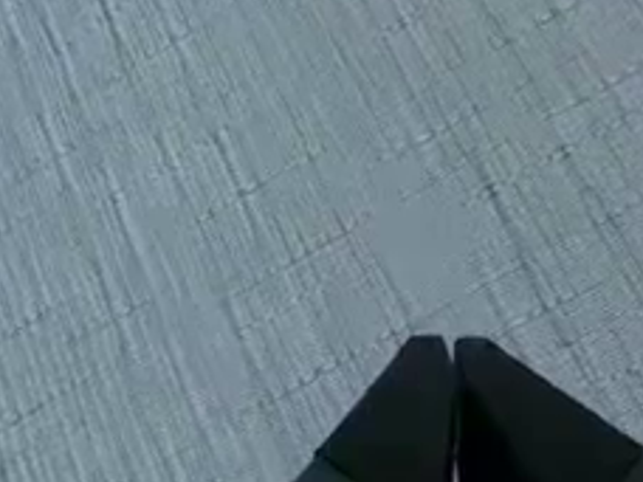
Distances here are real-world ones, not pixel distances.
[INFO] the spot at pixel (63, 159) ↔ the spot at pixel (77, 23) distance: 0.044 metres
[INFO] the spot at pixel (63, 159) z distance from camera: 0.280 metres
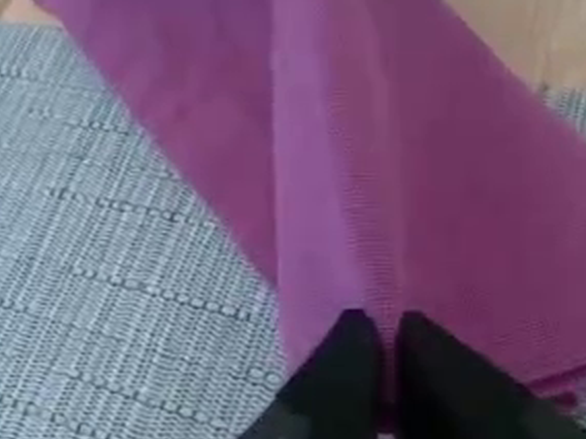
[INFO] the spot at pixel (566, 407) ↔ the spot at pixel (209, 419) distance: 0.074 metres
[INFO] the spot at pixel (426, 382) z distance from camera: 0.080 metres
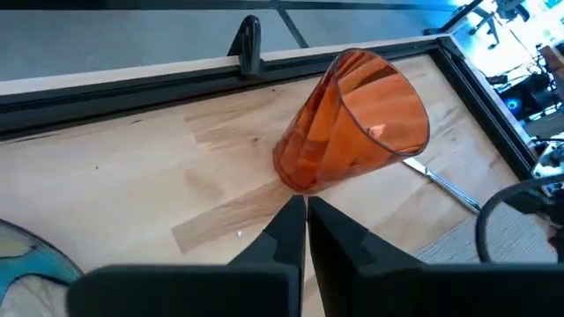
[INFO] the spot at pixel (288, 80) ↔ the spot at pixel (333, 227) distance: 0.280 metres
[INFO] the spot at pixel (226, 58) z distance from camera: 0.292 metres
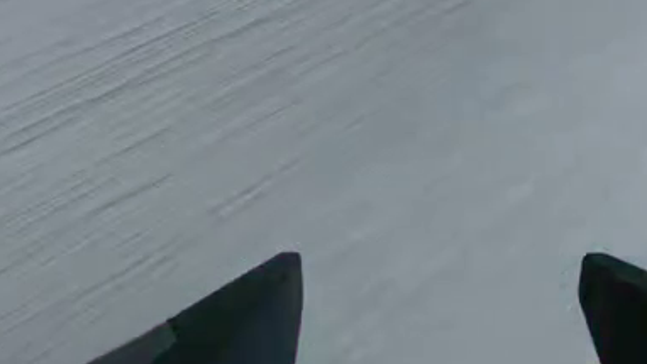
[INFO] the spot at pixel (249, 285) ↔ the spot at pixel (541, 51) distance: 0.267 metres
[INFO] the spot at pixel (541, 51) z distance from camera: 0.299 metres
